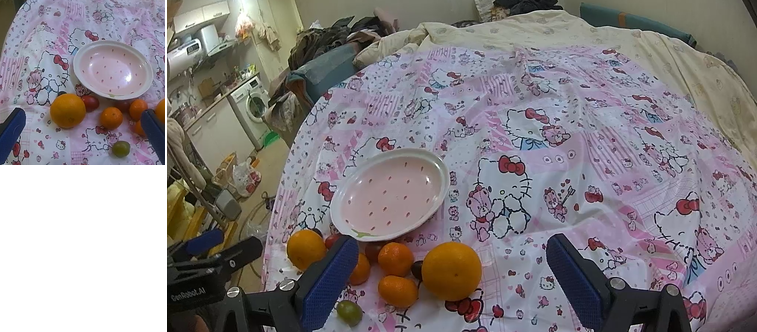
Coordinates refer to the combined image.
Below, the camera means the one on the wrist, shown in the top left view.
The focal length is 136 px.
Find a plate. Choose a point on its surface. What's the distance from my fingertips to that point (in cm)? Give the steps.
Where the fingertips would meet: pixel (82, 106), depth: about 13.1 cm
Plate: pixel (82, 70), depth: about 32.1 cm
Forward = object depth - fingertip depth = 32.1 - 13.1 = 19.0 cm
Right of the fingertips: about -0.1 cm
Down from the fingertips: about -3.5 cm
Distance = sqrt(forward^2 + right^2 + down^2) = sqrt(19.0^2 + (-0.1)^2 + (-3.5)^2) = 19.3 cm
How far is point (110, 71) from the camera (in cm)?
34.0
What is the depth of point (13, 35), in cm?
36.9
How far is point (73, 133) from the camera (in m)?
0.22
